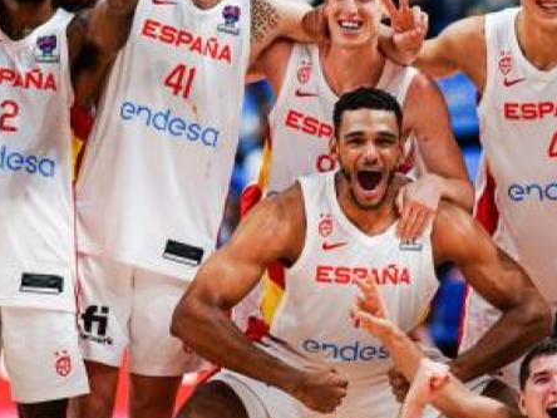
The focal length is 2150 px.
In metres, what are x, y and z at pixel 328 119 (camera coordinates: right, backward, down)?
(0.19, -8.22, -0.34)

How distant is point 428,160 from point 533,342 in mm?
882

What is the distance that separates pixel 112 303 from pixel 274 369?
82cm

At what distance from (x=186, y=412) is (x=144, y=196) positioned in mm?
869

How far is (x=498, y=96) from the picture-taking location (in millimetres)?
8235

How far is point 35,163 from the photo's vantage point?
7986mm

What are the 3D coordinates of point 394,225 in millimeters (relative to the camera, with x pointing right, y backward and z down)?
(419, -7757, 59)

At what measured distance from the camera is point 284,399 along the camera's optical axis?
787cm

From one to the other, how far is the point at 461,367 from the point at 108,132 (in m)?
1.63

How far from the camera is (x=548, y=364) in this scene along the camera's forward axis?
7288mm

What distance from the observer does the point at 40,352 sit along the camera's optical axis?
7768 mm

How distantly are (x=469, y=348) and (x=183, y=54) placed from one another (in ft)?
5.10

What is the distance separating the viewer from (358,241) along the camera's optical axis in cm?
773

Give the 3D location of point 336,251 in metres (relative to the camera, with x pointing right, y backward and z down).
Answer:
(0.21, -7.74, 0.15)

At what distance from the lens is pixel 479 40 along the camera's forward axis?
8.34 m

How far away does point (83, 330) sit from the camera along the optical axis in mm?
8020

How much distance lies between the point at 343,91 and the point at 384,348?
1.04m

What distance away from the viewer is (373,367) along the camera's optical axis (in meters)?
7.89
